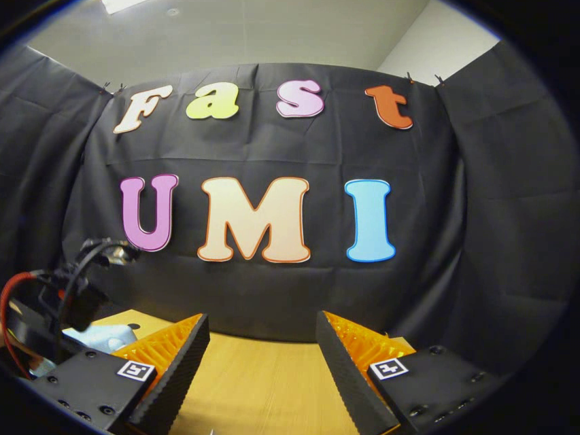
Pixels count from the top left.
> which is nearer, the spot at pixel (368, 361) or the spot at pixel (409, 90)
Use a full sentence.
In the comparison between the spot at pixel (368, 361) and the spot at pixel (409, 90), the closer to the camera is the spot at pixel (368, 361).
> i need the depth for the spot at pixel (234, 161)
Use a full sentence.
Along the camera's viewing axis, the spot at pixel (234, 161) is 732 mm out.
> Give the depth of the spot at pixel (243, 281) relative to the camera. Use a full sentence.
The depth of the spot at pixel (243, 281) is 675 mm.
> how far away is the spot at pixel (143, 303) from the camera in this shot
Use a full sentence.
The distance between the camera and the spot at pixel (143, 303) comes out to 672 mm.
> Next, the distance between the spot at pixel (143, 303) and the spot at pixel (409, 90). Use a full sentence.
From the spot at pixel (143, 303) to the spot at pixel (409, 90) it is 1614 mm.
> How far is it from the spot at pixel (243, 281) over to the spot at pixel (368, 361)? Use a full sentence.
Between the spot at pixel (243, 281) and the spot at pixel (368, 361), the distance is 645 mm.
